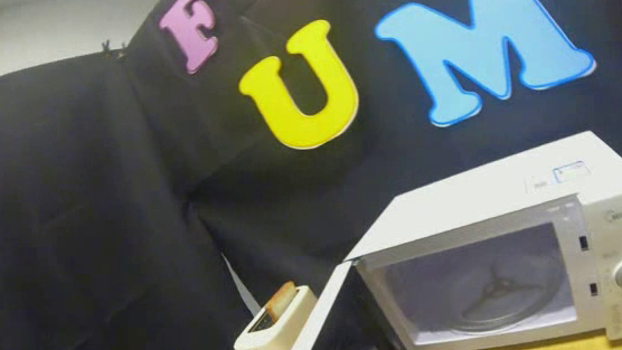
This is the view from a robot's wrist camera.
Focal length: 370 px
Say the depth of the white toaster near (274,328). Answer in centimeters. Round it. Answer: 62 cm
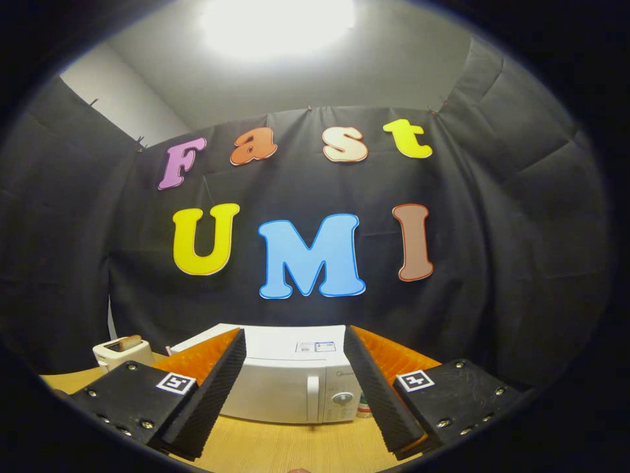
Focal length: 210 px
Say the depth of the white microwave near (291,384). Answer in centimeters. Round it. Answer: 29 cm
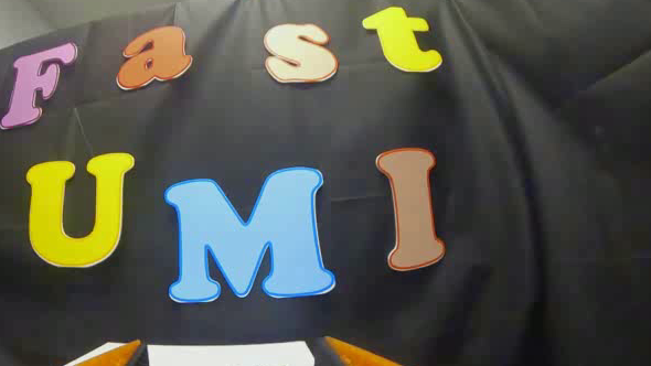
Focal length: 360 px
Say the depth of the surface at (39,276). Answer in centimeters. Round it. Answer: 63 cm
